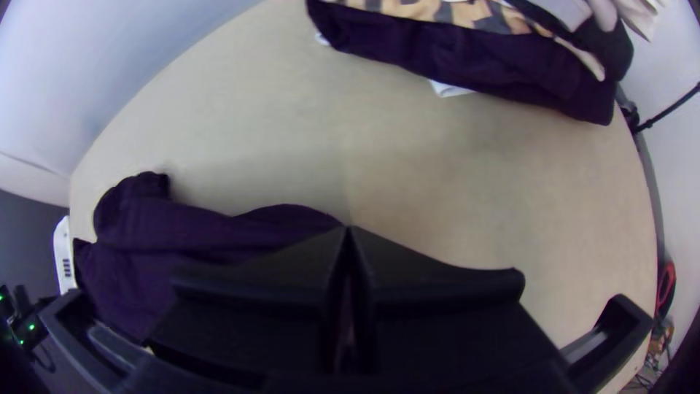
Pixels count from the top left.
estimated depth of the cloth @ (182, 230):
7.8 inches
estimated depth of the point at (326, 120):
9.2 inches
estimated depth of the point at (161, 137):
11.4 inches
estimated depth of the point at (327, 160):
8.8 inches
estimated depth of the point at (527, 168):
7.1 inches
estimated depth of the point at (283, 31):
10.9 inches
